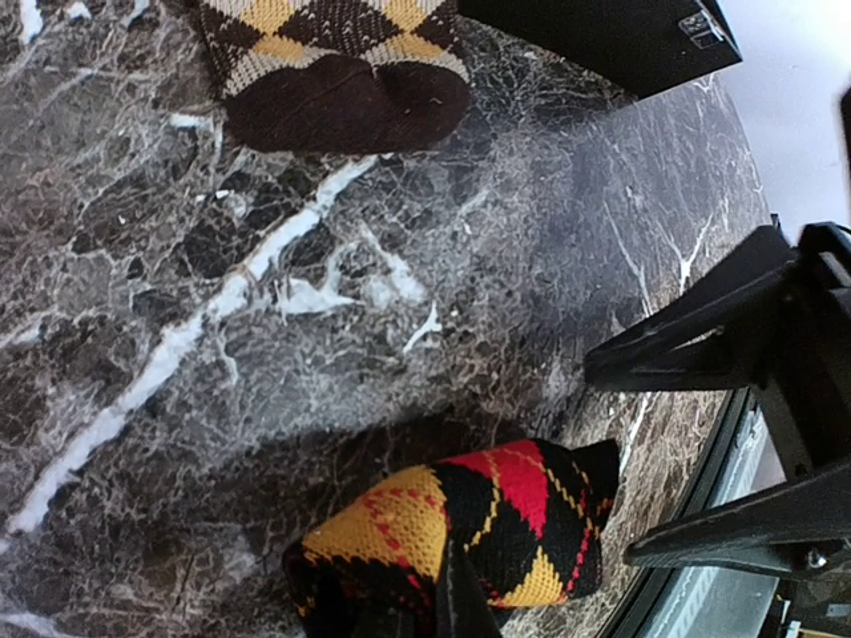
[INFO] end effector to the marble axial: 2.9 cm
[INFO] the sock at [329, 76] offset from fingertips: Left: 2.4 cm, up: 10.1 cm, forward: 5.7 cm
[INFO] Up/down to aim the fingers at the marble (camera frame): Up
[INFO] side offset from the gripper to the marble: Left: 4.3 cm
